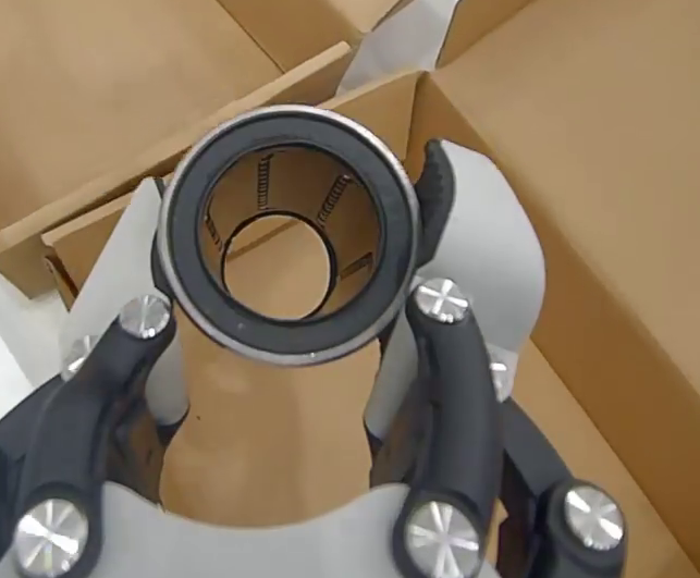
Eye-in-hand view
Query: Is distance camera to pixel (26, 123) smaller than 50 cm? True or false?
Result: True.
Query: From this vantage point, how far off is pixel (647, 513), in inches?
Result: 11.7
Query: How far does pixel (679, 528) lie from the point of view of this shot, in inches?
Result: 11.5
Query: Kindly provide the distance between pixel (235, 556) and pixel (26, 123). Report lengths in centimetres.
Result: 29.1
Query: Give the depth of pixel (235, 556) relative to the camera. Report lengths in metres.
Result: 0.063
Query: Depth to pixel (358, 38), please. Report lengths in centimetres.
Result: 26.3
